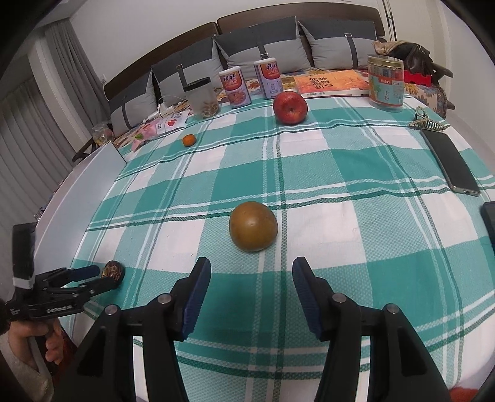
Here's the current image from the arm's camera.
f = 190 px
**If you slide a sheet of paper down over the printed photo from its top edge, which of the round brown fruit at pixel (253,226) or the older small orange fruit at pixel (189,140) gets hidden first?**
The older small orange fruit

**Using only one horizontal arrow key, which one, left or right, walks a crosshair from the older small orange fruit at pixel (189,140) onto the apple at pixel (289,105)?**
Right

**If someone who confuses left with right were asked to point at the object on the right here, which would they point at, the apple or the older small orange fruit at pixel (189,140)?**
The older small orange fruit

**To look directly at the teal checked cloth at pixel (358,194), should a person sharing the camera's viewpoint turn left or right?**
Right

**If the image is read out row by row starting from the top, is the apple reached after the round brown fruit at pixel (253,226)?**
No

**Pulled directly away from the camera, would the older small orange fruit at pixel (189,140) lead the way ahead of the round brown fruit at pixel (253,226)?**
Yes

